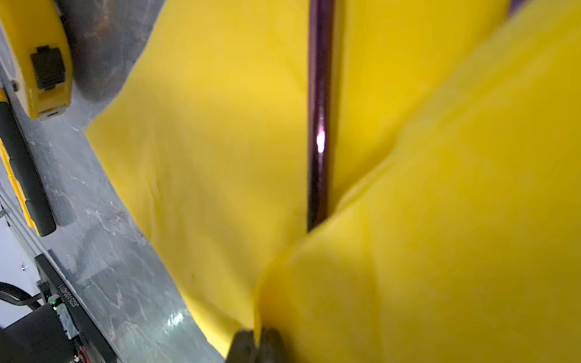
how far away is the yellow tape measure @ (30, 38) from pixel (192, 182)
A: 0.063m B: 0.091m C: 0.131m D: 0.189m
B
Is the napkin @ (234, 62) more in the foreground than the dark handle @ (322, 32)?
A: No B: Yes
A
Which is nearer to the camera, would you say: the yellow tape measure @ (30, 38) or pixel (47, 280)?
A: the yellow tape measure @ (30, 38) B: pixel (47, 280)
A
